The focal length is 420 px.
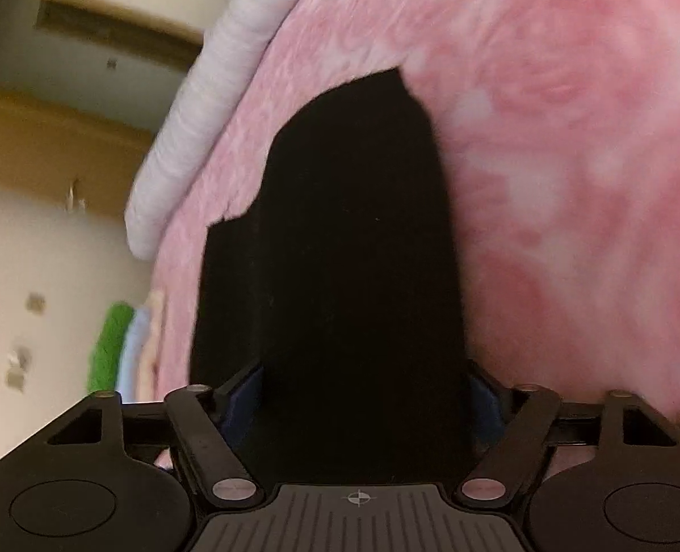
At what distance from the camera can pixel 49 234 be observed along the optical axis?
181.3 centimetres

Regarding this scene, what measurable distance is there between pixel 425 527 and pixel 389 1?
0.39 metres

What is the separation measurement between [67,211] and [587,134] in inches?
94.09

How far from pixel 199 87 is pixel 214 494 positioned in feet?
2.78

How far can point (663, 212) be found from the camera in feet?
0.30

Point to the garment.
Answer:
[353,270]

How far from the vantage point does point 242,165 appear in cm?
60.7

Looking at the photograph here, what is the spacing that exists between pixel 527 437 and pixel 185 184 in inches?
39.79

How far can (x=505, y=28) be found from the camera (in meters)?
0.17

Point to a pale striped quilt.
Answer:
[223,60]

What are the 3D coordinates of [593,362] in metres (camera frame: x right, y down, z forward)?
(0.071, 0.025, 0.102)

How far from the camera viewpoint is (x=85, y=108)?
9.982 feet

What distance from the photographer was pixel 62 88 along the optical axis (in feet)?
9.28

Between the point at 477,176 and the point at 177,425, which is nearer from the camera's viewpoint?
the point at 177,425

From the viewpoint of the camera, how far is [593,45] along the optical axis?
121 mm

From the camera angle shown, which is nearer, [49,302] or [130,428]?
[130,428]

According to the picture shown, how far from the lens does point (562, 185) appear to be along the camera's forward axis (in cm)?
12.6

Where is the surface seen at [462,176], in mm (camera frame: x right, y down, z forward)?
(53, -43, 173)

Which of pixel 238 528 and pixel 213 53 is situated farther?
pixel 213 53
